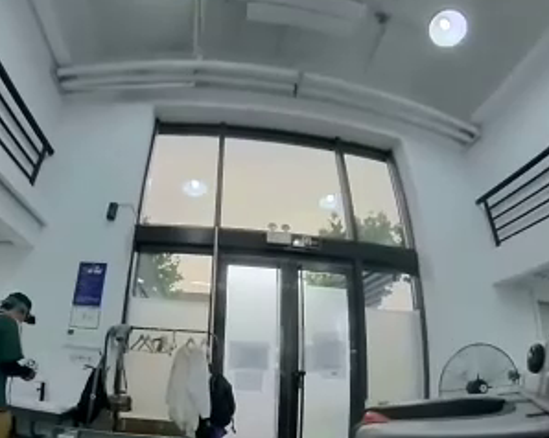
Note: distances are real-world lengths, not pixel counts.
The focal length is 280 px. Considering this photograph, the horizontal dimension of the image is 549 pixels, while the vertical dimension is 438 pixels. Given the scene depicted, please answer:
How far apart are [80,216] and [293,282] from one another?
2550 mm

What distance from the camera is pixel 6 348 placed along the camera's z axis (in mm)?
1066

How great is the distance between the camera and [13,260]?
7.253 ft

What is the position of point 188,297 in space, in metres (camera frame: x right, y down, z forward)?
(-0.904, 0.809, 2.784)

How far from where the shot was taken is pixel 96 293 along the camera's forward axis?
227.4 cm

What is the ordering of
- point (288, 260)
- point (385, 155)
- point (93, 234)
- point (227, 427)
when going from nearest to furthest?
point (227, 427), point (93, 234), point (288, 260), point (385, 155)

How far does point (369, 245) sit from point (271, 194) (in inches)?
56.07

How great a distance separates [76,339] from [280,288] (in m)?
2.246

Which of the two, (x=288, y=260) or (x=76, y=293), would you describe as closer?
(x=76, y=293)

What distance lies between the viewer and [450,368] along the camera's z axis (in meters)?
2.784

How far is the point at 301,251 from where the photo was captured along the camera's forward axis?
11.101 feet

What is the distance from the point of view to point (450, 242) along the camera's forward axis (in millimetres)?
3719

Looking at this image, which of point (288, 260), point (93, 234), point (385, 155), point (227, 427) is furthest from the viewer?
point (385, 155)

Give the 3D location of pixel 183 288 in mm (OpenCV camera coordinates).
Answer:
(-974, 716, 2823)

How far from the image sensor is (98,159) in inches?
123.66

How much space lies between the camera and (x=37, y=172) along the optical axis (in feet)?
9.018

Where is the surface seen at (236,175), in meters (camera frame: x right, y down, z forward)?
(-0.485, -0.580, 3.789)

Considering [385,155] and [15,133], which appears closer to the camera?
[15,133]

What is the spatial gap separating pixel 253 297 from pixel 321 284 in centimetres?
85.4

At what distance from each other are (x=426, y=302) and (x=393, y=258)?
2.341 feet

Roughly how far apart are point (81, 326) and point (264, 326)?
1.893 metres

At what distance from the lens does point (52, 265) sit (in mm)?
2298

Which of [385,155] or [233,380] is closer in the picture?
[233,380]
